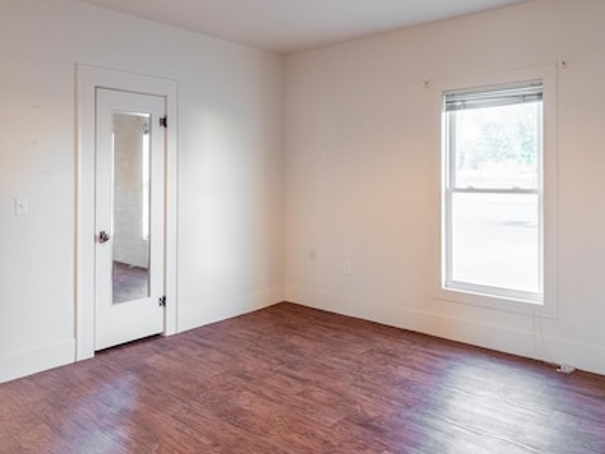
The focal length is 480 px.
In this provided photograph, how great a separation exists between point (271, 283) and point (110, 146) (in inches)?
93.7

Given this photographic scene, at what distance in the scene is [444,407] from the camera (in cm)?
308

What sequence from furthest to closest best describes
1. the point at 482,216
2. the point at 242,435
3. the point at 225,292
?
the point at 225,292 > the point at 482,216 > the point at 242,435

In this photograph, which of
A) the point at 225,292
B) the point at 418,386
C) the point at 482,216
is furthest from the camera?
the point at 225,292

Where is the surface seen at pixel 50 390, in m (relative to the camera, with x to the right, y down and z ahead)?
(-1.67, 1.08, 3.24)

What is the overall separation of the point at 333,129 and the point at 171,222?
1909 mm

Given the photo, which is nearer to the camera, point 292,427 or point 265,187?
point 292,427

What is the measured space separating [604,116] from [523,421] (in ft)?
7.10

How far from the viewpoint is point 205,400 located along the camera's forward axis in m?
3.15

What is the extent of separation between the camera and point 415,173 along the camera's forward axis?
4362 millimetres

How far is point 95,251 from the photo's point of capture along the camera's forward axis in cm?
378

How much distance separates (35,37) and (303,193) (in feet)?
9.65

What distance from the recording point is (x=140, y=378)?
11.3ft

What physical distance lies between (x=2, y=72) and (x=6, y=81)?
65mm

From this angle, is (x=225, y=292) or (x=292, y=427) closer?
(x=292, y=427)

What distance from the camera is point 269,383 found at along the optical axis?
11.2 feet

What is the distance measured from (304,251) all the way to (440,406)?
2.55 meters

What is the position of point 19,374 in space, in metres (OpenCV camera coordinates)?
(-2.00, 1.03, 3.42)

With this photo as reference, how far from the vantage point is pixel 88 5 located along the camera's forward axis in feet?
11.7

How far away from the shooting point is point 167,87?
415 cm

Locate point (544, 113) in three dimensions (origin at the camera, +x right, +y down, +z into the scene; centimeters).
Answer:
(185, -88, 364)

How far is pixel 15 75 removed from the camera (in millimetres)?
3234
